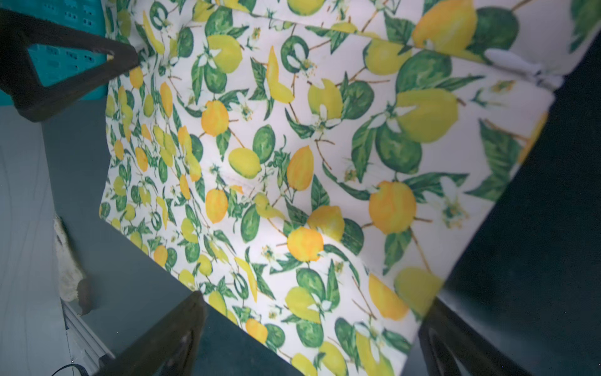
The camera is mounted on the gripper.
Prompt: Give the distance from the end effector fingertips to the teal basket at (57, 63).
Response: 29.9 cm

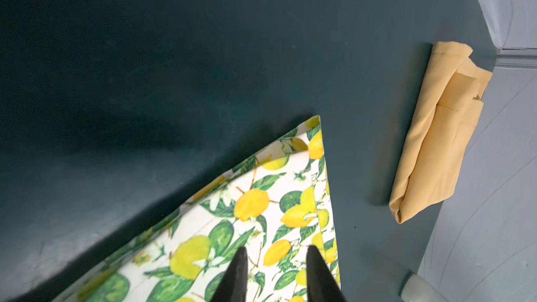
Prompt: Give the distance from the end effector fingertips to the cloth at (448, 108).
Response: 26.9 cm

